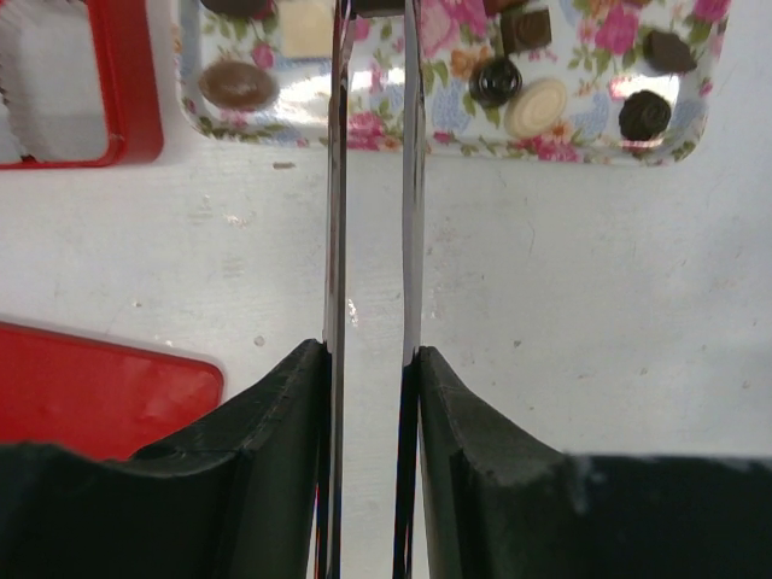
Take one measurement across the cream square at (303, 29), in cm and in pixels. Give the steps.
Real span ≈ 2.7 cm
Edges: (280, 29), (333, 29)
Apparent span = 333 − 280 = 53 px
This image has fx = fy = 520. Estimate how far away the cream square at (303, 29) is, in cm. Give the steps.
Depth = focal length × real span / apparent span = 520 × 2.7 / 53 = 26.5 cm
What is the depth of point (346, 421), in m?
0.352
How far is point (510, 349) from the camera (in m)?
0.346
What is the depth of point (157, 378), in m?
0.328
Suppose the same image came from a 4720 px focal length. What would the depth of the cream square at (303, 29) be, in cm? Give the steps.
Depth = focal length × real span / apparent span = 4720 × 2.7 / 53 = 240.5 cm
